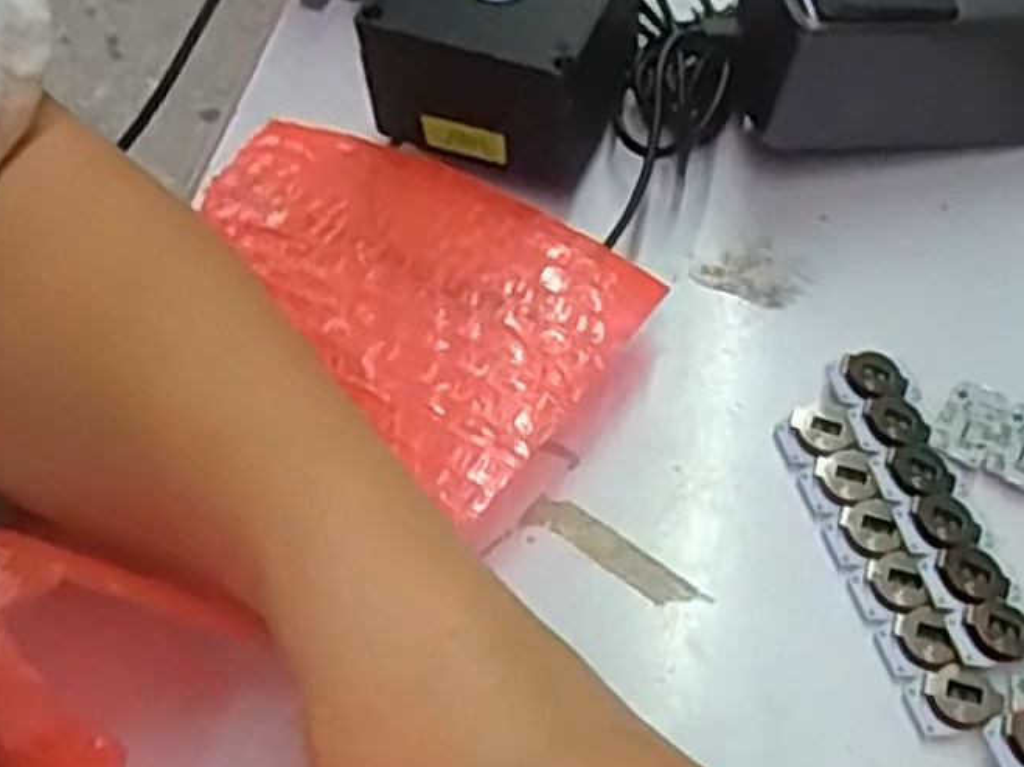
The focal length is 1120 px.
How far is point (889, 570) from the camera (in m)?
0.317
